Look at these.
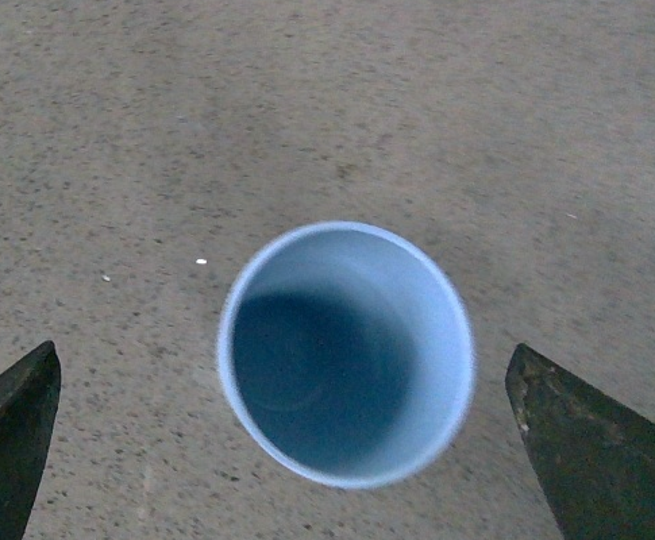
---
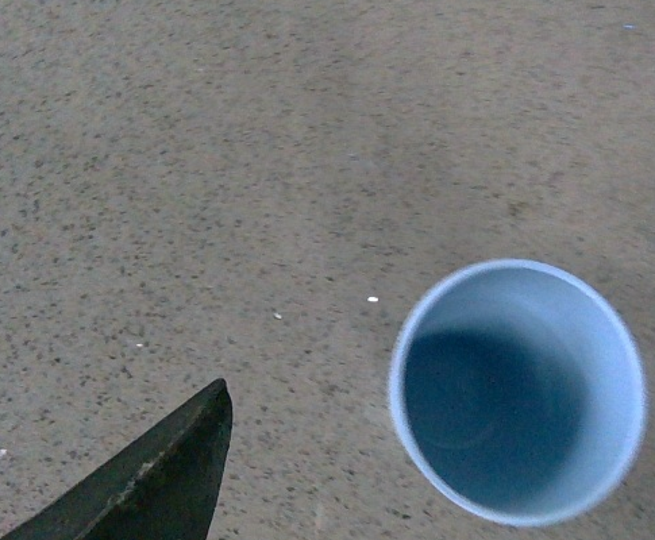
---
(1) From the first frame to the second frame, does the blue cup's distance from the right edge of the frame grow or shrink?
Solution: Shrink.
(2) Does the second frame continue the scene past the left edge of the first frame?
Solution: Yes.
